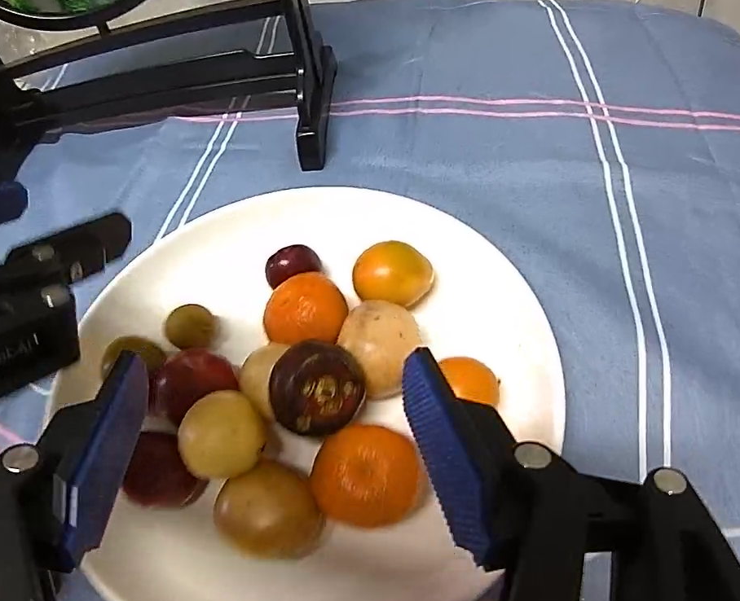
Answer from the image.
Compare the depth of the spot at pixel column 169, row 28 and the spot at pixel column 230, row 582. Which is farther?
(A) the spot at pixel column 230, row 582
(B) the spot at pixel column 169, row 28

B

Of the spot at pixel column 679, row 55 and the spot at pixel column 370, row 344, which has the smaller depth?
(A) the spot at pixel column 370, row 344
(B) the spot at pixel column 679, row 55

A

Give me the depth of the spot at pixel column 80, row 120.
(A) 213 mm
(B) 408 mm
(C) 111 mm

B

Can you tell how far the spot at pixel column 362, row 585 is from the camera?
(A) 468 mm
(B) 192 mm
(C) 300 mm
(D) 123 mm

B

Estimate the distance that separates the spot at pixel column 169, row 28 and the spot at pixel column 322, row 403.
(A) 689 mm
(B) 318 mm
(C) 1493 mm

B

distance camera the spot at pixel column 322, row 403
(A) 200 mm
(B) 91 mm

A

